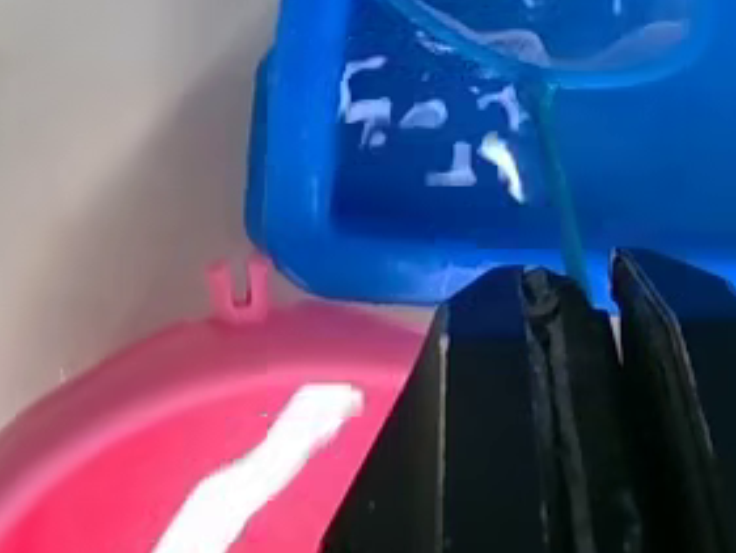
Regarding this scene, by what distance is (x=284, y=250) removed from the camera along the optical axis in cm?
16.6

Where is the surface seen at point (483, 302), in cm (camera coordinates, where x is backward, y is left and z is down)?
(-8.0, -0.9, 0.2)

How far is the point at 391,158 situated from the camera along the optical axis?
22.5 centimetres

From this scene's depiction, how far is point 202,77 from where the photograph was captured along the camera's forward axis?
245 mm

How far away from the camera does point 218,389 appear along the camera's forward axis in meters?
0.163

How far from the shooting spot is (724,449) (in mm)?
62

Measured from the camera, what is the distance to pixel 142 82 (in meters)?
0.245

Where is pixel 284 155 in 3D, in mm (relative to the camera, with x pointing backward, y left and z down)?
(-166, 13, -19)

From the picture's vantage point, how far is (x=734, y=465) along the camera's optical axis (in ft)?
0.200

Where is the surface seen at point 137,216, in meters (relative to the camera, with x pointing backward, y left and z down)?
(-0.246, 0.052, -0.014)

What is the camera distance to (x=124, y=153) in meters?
0.246

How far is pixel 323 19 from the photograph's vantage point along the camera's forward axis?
0.168 m
